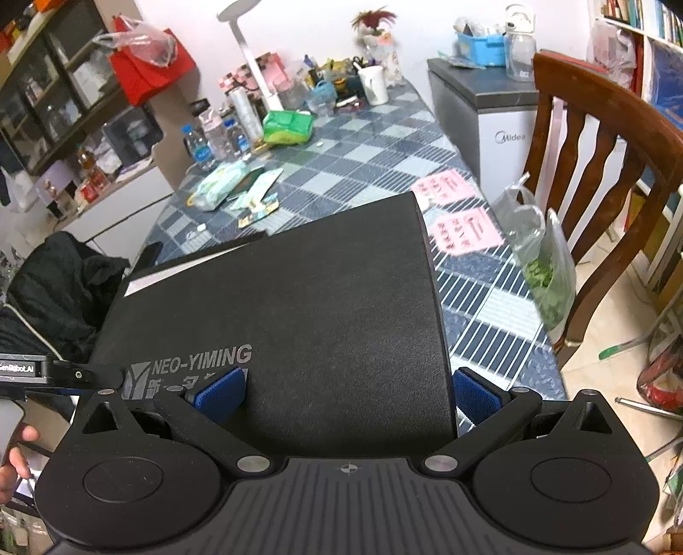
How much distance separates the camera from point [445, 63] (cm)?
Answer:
Maybe 89.6 cm.
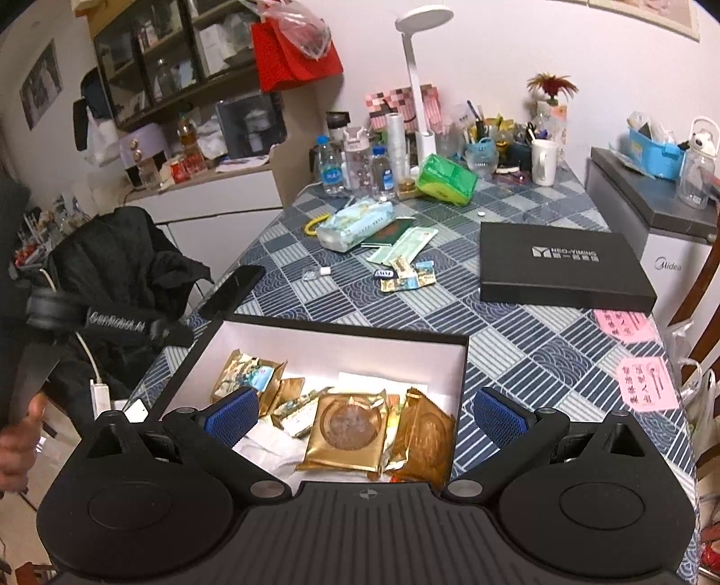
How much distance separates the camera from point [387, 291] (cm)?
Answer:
Maybe 57.4 cm.
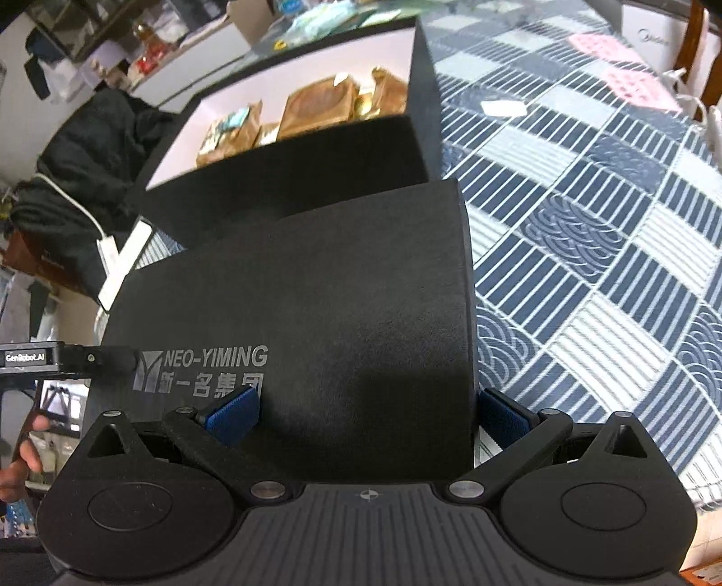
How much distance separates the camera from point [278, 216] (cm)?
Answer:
Maybe 29.4 cm.
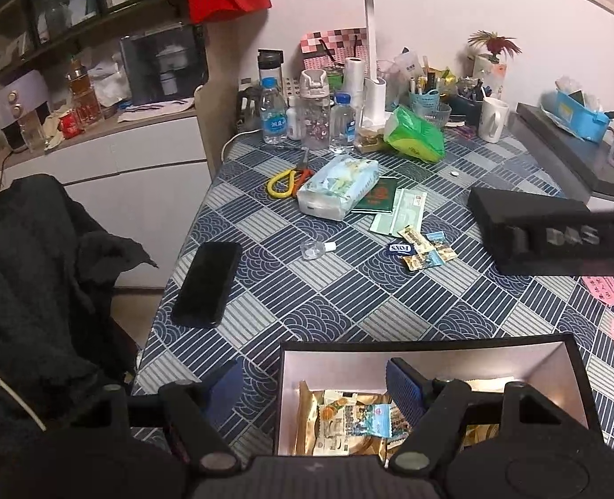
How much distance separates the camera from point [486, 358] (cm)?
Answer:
Maybe 29.7 cm.
